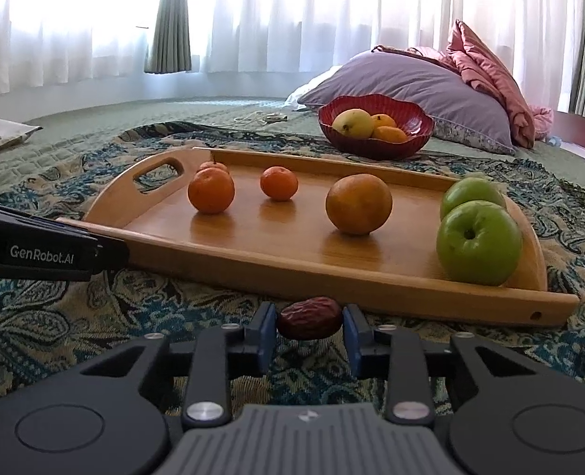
What's the camera's distance to point (562, 48)? Measure in mm.
Approx. 1194 mm.
What's the camera's distance to point (458, 10)? Measure in mm.
Approx. 1281 mm.
What's the camera's distance to point (100, 292)? Measure in mm.
Approx. 199 mm.
What's the camera's distance to point (137, 7)? Measure in mm.
Approx. 1404 mm.
What's the camera's distance to point (277, 49)? Measure in mm.
Approx. 1602 mm.
